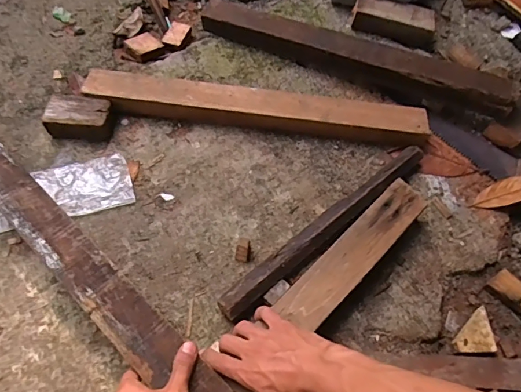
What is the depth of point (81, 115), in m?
0.67
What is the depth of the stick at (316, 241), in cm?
62.9
